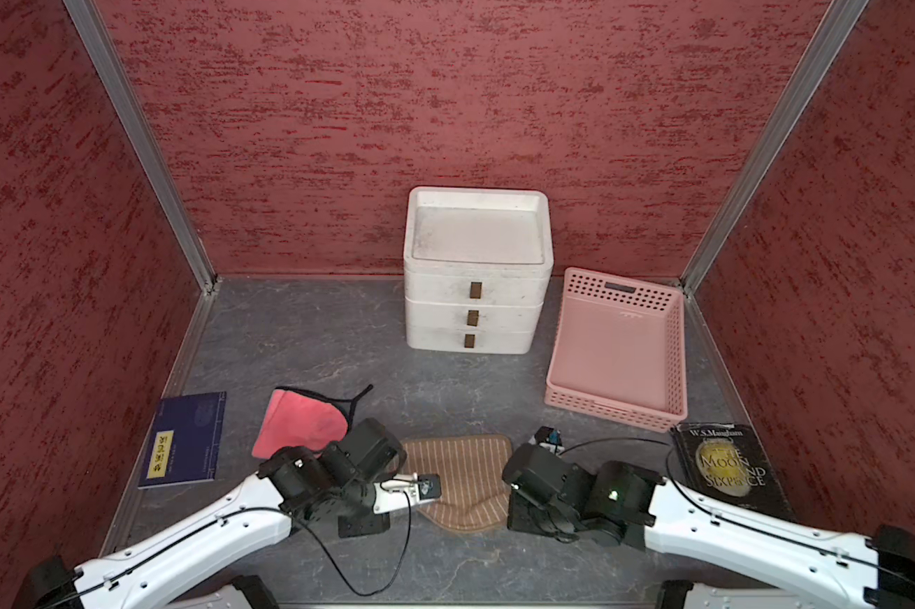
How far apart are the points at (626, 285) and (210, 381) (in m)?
0.927
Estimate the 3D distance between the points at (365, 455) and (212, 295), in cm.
81.9
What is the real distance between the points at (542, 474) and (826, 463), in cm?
60.9
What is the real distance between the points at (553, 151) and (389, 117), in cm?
32.8
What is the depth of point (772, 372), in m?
0.983
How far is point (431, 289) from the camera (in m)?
0.958
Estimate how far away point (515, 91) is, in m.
0.905
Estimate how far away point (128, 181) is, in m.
0.960
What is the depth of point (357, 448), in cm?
59.9
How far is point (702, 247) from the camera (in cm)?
118.1
